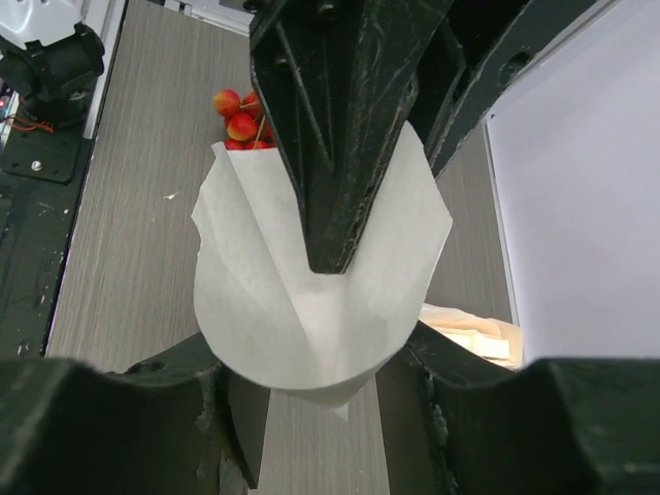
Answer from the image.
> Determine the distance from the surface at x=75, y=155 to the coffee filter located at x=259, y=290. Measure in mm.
Approximately 513 mm.
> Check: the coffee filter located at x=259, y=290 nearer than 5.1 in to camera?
Yes
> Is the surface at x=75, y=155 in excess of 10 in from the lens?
Yes
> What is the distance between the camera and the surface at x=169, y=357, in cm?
8.1 cm or so.
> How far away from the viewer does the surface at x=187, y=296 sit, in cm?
It's about 50.2 cm away.
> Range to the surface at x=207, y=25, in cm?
Somewhere near 64.9 cm.
